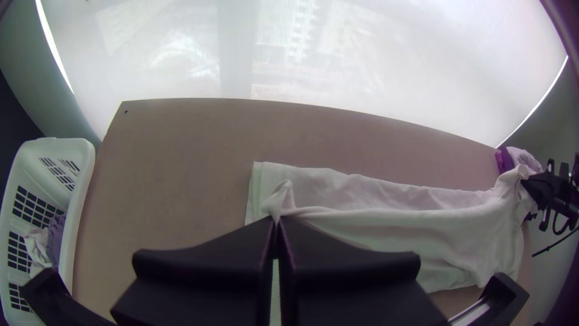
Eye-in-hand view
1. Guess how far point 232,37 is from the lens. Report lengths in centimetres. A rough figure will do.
39 cm
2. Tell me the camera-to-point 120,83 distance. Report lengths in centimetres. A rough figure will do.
43 cm
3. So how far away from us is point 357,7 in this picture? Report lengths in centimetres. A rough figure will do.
33 cm
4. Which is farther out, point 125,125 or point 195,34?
Point 195,34
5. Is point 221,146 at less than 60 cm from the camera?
Yes
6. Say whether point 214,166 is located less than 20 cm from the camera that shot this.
No
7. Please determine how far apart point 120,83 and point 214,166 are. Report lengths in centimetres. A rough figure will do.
47 cm
